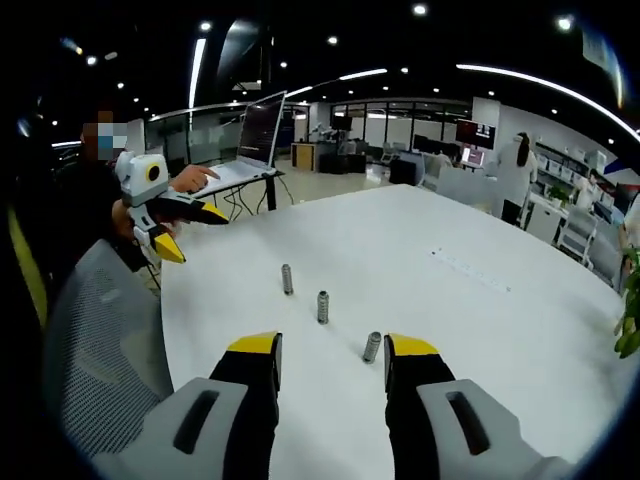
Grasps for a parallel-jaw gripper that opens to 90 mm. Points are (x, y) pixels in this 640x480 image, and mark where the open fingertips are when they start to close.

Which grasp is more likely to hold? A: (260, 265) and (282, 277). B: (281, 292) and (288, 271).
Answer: B

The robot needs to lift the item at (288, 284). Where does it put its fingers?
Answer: [[277, 283], [297, 280]]

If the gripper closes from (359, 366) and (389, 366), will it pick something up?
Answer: No

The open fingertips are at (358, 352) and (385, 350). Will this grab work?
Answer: Yes

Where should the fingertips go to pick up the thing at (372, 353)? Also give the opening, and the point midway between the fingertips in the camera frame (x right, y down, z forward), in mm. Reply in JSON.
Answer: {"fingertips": [[348, 348], [394, 349]], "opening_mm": 58, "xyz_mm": [53, 127, 232]}

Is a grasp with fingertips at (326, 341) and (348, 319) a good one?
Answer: No

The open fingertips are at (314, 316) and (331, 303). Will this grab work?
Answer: Yes

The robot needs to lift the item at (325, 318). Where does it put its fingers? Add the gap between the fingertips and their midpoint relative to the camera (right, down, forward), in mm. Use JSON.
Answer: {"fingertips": [[311, 309], [335, 309]], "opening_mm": 35, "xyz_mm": [-7, 92, 292]}

